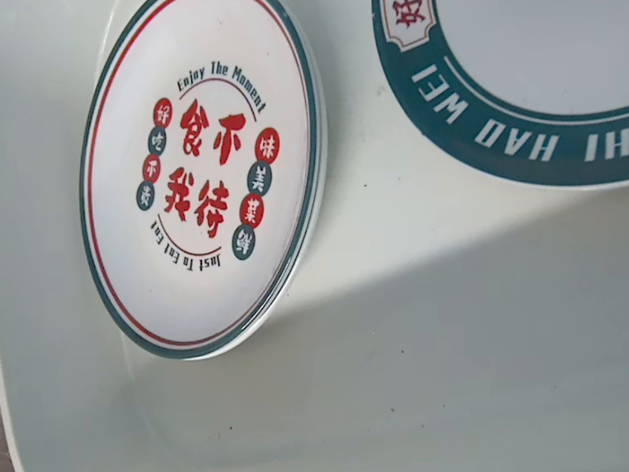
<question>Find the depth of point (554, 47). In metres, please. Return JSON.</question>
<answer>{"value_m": 0.215}</answer>
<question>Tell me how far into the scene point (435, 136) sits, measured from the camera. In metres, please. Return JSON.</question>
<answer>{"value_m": 0.226}</answer>
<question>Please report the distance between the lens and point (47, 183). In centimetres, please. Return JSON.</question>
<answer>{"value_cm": 37.8}</answer>
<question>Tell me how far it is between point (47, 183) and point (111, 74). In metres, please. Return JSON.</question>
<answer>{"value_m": 0.084}</answer>
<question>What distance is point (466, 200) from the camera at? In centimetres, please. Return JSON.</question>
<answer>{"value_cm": 23.5}</answer>
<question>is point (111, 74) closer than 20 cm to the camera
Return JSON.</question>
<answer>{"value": false}</answer>
